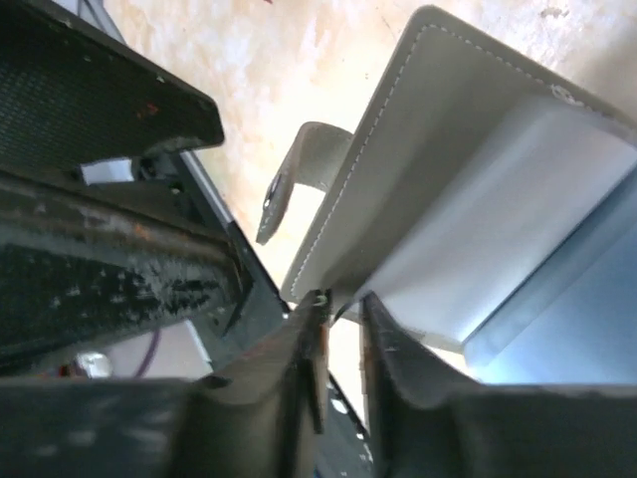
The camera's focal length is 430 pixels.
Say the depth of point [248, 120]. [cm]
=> 27.6
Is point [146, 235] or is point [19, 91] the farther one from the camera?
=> point [19, 91]
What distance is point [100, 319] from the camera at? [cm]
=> 7.1
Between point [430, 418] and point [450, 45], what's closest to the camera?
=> point [430, 418]
